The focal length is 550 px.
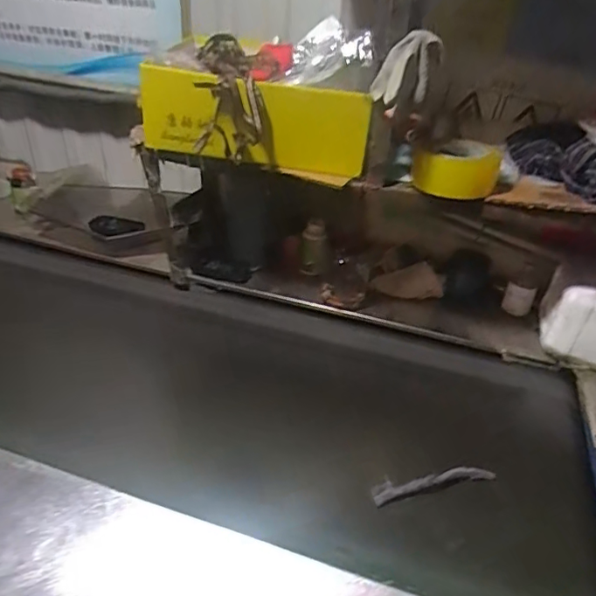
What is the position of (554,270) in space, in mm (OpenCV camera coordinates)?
(463, -50, 988)

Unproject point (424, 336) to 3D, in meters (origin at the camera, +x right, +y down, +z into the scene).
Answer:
(0.220, 0.068, 0.951)

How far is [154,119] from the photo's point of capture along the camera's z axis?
2.697 ft

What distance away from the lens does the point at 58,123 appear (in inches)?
45.10

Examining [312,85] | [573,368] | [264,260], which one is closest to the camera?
[312,85]

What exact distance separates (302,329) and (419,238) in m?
0.302

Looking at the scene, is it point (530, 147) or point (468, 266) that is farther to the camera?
point (468, 266)

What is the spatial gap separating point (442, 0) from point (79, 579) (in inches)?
33.30

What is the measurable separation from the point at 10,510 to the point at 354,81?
2.322 feet

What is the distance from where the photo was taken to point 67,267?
1.081 metres

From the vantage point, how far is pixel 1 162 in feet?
4.102

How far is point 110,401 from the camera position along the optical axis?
1080 millimetres

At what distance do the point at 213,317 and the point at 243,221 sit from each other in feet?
0.673

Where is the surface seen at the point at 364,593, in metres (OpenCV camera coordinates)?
(0.064, 0.282, 0.521)

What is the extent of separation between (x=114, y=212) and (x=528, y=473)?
950 mm

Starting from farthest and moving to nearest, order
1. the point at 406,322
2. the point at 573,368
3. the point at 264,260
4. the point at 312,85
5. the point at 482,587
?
the point at 264,260, the point at 406,322, the point at 573,368, the point at 312,85, the point at 482,587

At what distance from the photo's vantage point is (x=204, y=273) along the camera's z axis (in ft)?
3.402

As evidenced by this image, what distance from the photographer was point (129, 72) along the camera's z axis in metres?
1.063

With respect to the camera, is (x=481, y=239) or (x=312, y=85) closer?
(x=312, y=85)

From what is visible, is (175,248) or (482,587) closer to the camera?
(482,587)

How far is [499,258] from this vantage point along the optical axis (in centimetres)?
102.5

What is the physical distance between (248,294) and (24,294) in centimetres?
42.3

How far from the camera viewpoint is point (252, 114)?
78.7cm
